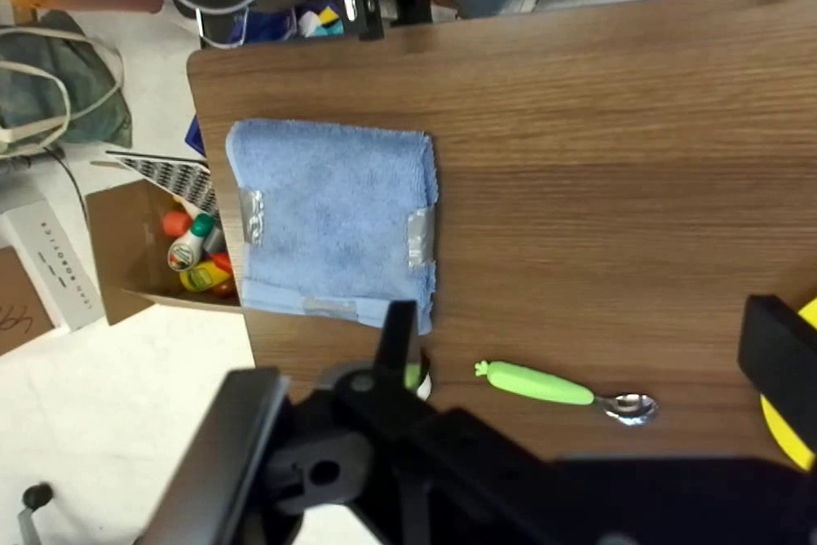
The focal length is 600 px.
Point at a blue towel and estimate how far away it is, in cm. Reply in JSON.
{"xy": [343, 179], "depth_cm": 45.0}
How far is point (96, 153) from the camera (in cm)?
143.6
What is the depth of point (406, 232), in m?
0.460
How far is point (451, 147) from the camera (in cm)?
45.3
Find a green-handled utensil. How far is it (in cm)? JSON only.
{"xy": [521, 380], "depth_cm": 48.4}
